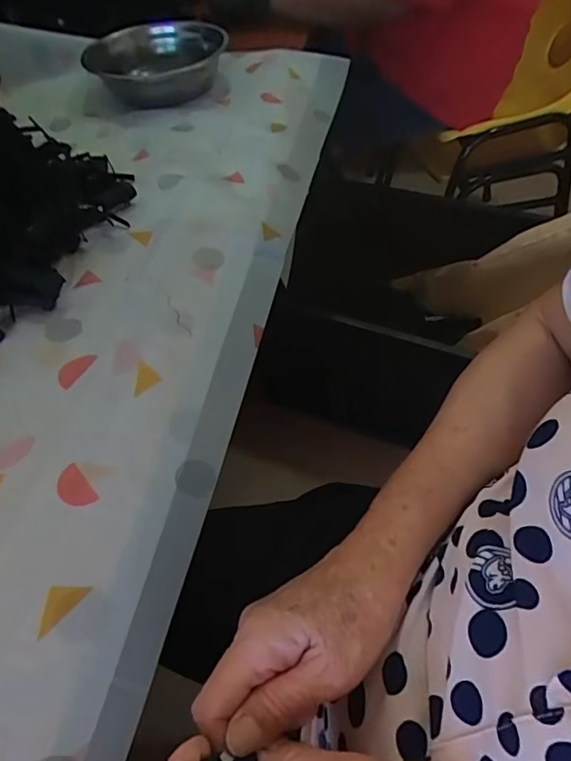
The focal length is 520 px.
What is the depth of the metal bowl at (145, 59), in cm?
80.4
